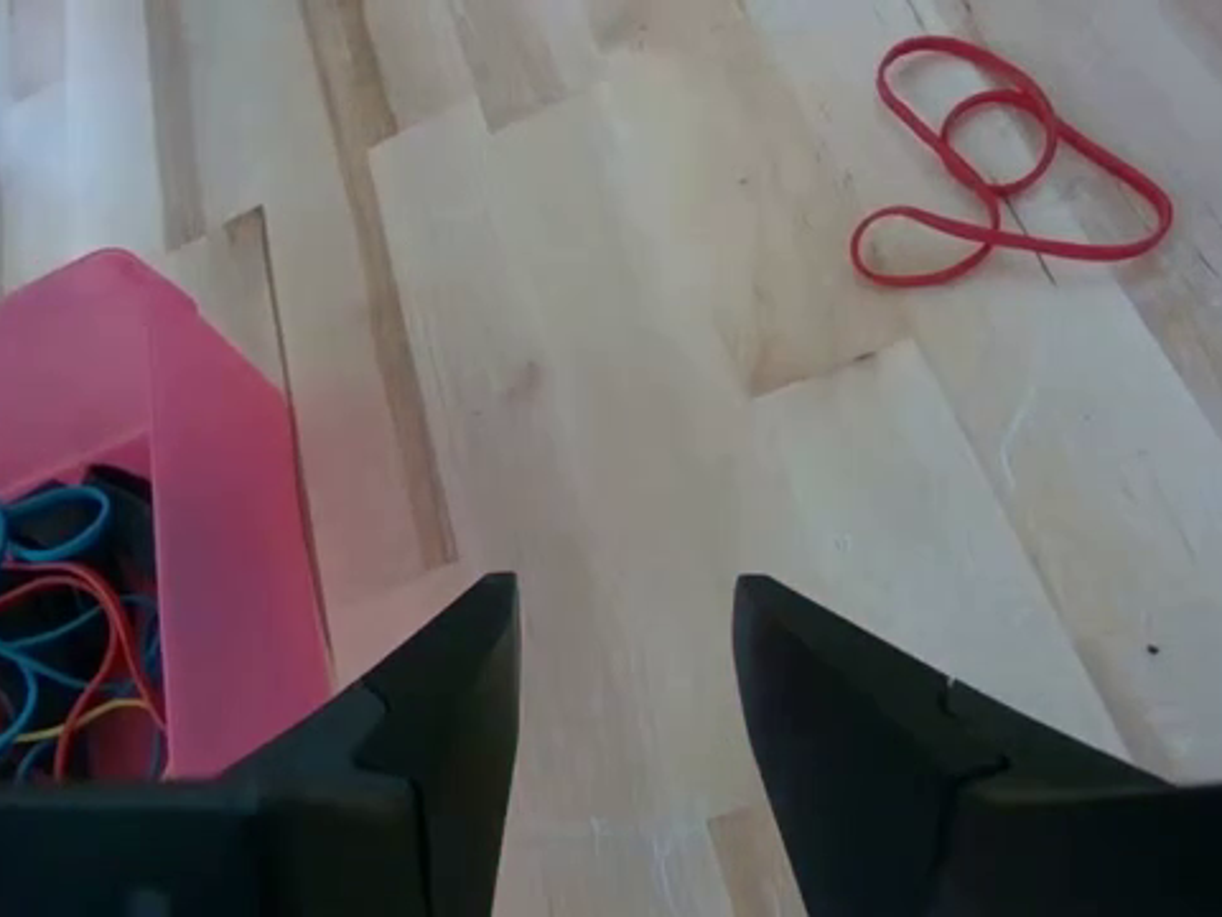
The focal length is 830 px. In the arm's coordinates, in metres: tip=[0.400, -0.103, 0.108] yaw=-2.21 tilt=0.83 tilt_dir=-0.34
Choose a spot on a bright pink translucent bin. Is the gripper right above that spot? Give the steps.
Bright pink translucent bin: pixel (85, 373)
Where the gripper would land: (728, 713)
Error right in the picture ≈ -0.180 m
Error up in the picture ≈ 0.102 m
Picture right, in the arm's axes = (cos(yaw), sin(yaw)) = (cos(-2.21), sin(-2.21)) = (-0.597, -0.803)
Picture up, in the arm's axes = (-sin(yaw), cos(yaw)) = (0.803, -0.597)
Move = error right × picture right + error up × picture up = -0.180 × (-0.597, -0.803) + 0.102 × (0.803, -0.597) = (0.189, 0.084) m
Goal = tip + move = (0.400, -0.103) + (0.189, 0.084) = (0.589, -0.019) m
Distance to move = √(0.189² + 0.084²) = 0.207 m
Lined up (within 0.02 m)? 0.207 ≥ 0.02, so no
